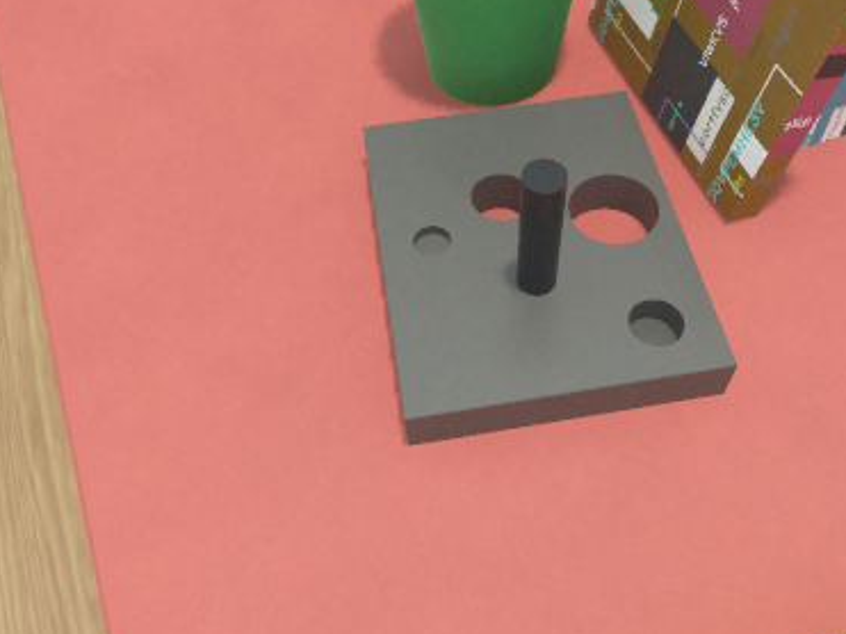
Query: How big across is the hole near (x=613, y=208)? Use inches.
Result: 1.3
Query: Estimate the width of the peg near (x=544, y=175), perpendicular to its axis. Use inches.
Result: 0.5
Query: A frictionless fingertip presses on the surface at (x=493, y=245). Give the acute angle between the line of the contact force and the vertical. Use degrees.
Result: 0
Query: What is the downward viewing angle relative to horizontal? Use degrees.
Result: 57
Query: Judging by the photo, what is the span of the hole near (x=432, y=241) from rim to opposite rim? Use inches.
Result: 0.5
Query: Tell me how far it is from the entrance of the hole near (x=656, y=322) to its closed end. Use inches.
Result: 0.5
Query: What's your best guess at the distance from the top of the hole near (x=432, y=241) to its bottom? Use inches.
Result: 0.2
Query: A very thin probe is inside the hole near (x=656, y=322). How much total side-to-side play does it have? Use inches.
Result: 0.7
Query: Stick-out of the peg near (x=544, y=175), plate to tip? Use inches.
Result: 2.1
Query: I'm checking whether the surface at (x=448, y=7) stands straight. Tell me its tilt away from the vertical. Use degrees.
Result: 7
